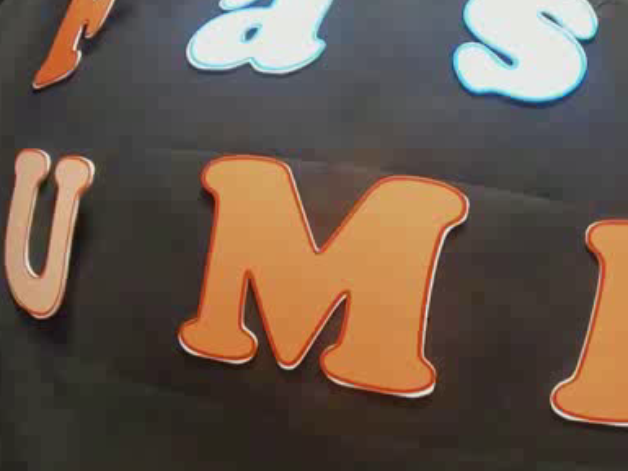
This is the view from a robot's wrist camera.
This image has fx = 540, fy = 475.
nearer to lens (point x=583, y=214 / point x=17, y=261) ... point x=583, y=214
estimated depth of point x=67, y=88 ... 76.5 cm
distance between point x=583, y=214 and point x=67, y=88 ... 79.5 cm
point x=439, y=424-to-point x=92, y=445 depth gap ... 12.3 cm
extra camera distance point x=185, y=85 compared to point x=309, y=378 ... 10.4 cm
